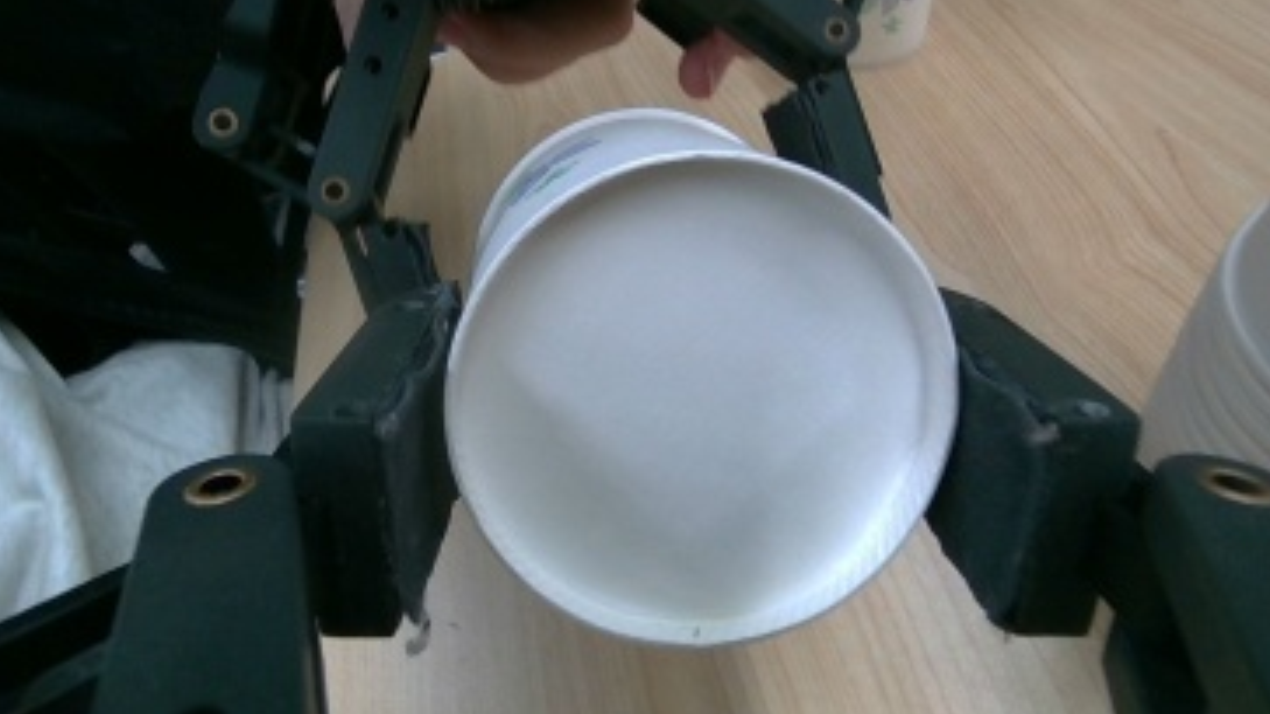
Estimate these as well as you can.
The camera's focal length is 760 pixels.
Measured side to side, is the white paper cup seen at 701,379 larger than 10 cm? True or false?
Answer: False.
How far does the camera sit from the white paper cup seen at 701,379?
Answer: Depth: 7.8 cm.
